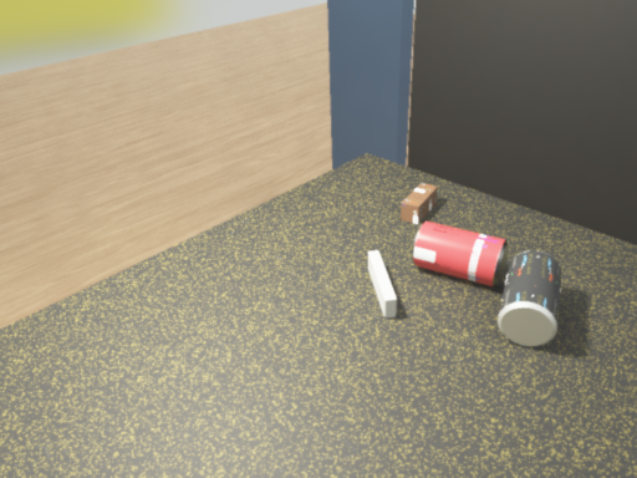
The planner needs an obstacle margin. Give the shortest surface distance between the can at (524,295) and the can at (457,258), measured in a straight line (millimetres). 9
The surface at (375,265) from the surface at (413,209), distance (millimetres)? 180
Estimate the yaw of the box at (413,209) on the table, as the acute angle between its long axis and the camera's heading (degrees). 34
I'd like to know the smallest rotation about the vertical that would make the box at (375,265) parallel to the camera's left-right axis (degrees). 83
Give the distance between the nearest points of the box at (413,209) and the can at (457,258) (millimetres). 80
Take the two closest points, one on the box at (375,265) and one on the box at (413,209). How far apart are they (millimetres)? 142
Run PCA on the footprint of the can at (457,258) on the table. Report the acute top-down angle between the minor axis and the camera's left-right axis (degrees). 59
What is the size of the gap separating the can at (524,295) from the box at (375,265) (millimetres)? 125
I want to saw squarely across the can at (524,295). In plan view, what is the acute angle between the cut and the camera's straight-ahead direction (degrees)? 67
